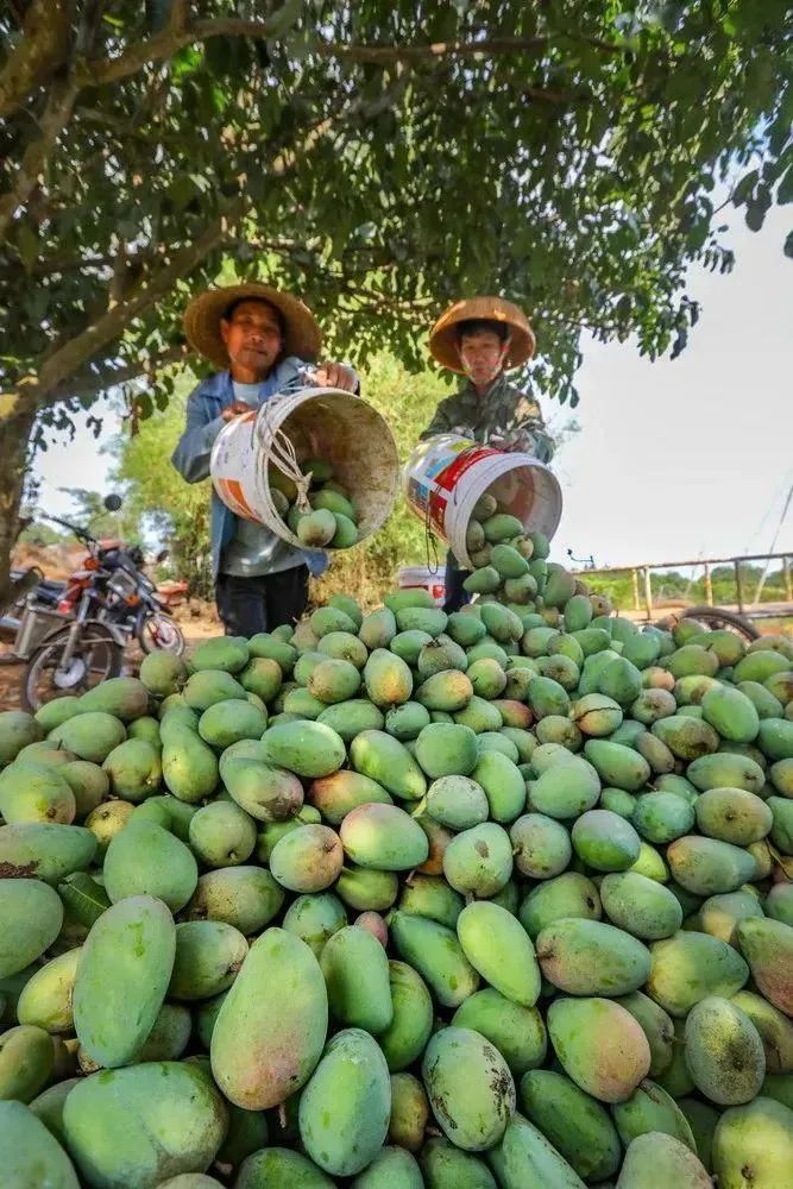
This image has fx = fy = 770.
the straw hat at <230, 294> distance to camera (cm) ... 223
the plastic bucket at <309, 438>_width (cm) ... 36
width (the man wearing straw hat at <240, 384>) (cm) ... 55
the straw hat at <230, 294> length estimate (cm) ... 41
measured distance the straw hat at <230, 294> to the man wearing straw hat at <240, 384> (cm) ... 26
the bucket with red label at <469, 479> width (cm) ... 29
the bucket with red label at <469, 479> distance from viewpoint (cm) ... 169
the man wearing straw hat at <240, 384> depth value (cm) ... 226
